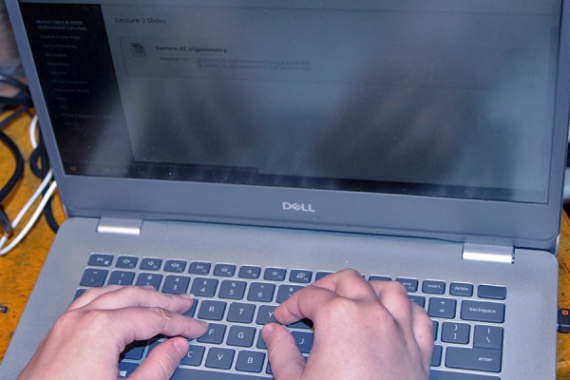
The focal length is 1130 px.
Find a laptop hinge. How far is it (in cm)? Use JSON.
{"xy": [488, 253], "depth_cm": 78.0}
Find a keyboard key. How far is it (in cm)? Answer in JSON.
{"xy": [474, 359], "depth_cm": 72.0}
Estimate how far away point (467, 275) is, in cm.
77.1
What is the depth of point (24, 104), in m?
0.971
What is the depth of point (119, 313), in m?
0.729
